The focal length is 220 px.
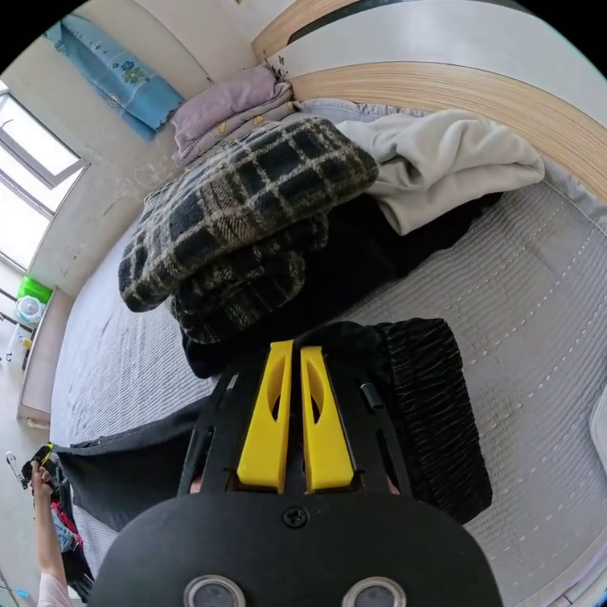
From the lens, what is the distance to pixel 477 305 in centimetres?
25.3

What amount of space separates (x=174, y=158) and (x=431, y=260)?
4.934 ft

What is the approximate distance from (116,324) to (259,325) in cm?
81.9

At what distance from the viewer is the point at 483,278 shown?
266mm

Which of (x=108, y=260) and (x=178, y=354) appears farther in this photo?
(x=108, y=260)

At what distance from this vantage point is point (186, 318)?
228 millimetres

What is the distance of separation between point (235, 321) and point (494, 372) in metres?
0.32

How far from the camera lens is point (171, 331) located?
50.3cm

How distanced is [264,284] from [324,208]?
106 mm

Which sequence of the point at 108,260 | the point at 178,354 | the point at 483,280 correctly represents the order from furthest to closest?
the point at 108,260 > the point at 178,354 > the point at 483,280

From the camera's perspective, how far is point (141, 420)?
404mm

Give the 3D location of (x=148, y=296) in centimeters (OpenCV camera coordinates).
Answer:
(-16.3, -1.3, 20.5)

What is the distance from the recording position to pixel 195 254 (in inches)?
7.75

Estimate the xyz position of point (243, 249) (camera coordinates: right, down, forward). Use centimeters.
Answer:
(-5.9, -5.4, 21.5)

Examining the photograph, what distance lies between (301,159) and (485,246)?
0.993 ft

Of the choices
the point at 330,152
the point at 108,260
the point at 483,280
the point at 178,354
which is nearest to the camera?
the point at 330,152

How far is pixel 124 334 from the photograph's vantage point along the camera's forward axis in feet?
2.11

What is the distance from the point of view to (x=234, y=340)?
0.993 feet

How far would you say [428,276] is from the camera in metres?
0.30

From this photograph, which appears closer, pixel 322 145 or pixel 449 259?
pixel 322 145

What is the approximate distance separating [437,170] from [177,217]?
0.985ft

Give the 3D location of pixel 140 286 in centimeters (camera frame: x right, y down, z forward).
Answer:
(-17.2, -2.4, 20.2)

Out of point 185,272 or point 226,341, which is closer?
point 185,272
